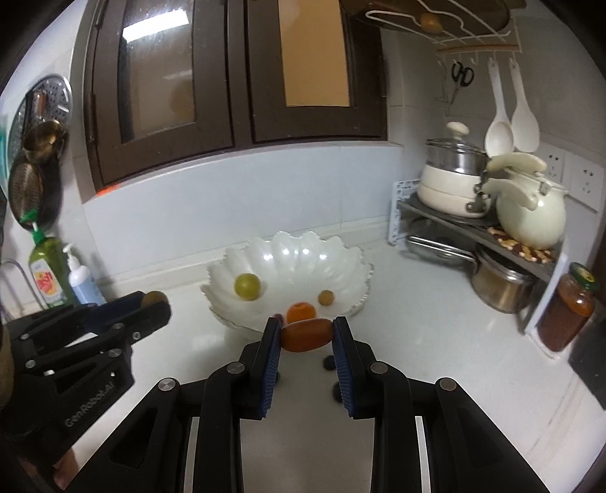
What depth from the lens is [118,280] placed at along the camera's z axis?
426 mm

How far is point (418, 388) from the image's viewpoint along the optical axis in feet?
0.226

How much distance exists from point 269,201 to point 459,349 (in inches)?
17.88

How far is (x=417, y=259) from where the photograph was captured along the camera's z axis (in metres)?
0.517

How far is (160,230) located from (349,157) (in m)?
0.443

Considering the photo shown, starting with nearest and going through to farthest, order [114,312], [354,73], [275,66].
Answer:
[114,312]
[275,66]
[354,73]

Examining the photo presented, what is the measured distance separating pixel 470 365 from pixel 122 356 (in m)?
0.390

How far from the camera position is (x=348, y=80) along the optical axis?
0.465m

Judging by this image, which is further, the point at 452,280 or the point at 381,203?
the point at 381,203

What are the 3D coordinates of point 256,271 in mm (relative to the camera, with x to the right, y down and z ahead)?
(-103, 22, 477)

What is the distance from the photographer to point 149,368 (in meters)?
0.285

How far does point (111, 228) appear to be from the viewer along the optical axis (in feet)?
1.228

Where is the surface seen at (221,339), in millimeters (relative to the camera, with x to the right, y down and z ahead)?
(-138, 128, 347)

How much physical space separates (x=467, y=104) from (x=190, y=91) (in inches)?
24.07

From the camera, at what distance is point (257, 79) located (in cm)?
39.2

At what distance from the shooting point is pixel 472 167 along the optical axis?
1.119 feet

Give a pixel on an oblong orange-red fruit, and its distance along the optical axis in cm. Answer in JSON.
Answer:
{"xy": [306, 335], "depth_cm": 11.5}

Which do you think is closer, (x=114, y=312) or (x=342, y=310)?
(x=114, y=312)
